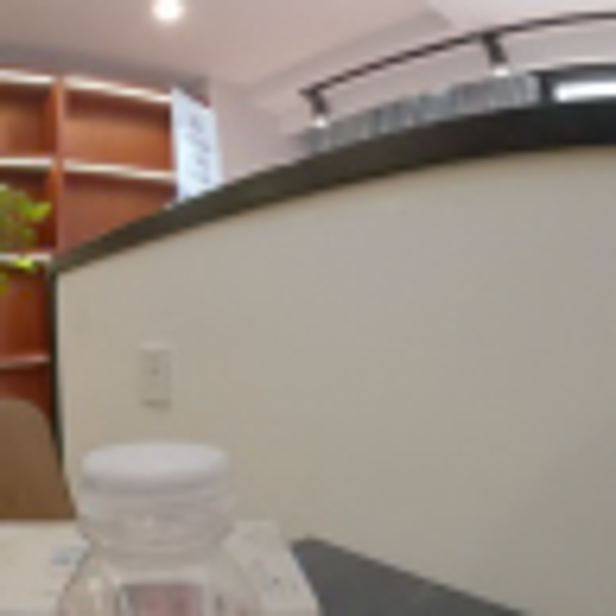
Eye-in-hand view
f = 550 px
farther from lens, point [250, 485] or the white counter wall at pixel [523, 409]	point [250, 485]
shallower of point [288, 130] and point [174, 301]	point [174, 301]
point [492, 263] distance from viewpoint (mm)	473
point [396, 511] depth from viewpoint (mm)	526
